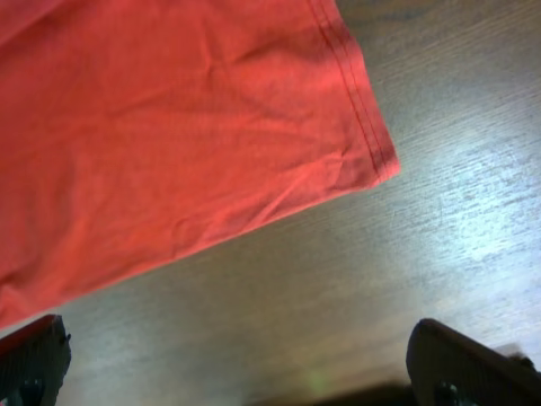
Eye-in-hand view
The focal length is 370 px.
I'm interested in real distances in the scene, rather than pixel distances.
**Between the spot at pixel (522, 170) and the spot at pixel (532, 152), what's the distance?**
~14 millimetres

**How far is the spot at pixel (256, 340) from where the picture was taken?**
~336 millimetres

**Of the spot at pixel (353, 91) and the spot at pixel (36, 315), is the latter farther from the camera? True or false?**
true

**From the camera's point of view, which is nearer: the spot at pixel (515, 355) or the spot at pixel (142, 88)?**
the spot at pixel (142, 88)

